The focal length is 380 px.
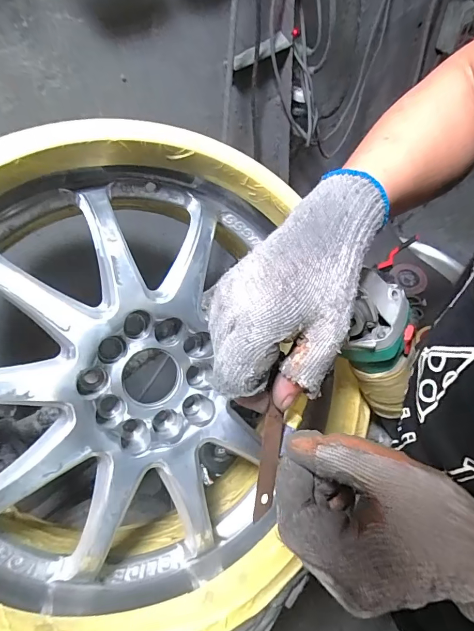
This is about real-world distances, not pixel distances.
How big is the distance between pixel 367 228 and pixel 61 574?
1.411 feet

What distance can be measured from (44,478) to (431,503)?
0.305 metres

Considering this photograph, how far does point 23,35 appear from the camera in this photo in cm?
42.2

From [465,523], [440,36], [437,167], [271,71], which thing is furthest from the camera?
[440,36]

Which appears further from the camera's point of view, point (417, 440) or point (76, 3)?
point (76, 3)

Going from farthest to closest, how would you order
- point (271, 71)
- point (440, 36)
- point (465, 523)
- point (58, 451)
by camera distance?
point (440, 36) > point (271, 71) > point (58, 451) > point (465, 523)

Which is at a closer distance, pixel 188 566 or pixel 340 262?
pixel 340 262

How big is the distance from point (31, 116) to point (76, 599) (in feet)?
1.797

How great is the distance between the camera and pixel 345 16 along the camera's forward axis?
723 mm

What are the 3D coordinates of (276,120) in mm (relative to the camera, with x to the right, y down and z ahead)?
(77, -375, 716)

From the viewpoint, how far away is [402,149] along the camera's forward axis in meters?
0.285

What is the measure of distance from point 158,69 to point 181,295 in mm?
367

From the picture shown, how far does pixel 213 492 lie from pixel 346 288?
40.5 cm

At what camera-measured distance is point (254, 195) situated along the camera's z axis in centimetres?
42.1

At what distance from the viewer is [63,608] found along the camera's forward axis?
376 millimetres

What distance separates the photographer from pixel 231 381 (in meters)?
0.226

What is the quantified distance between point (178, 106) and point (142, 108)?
0.197 feet

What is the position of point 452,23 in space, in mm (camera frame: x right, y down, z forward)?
(500, -677, 844)

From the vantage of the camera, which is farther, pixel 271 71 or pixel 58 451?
pixel 271 71

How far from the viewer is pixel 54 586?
38.8cm

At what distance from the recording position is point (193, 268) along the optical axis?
1.300ft

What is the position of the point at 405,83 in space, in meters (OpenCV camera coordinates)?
(0.467, -0.641, 1.018)

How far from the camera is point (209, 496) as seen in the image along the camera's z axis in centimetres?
52.6
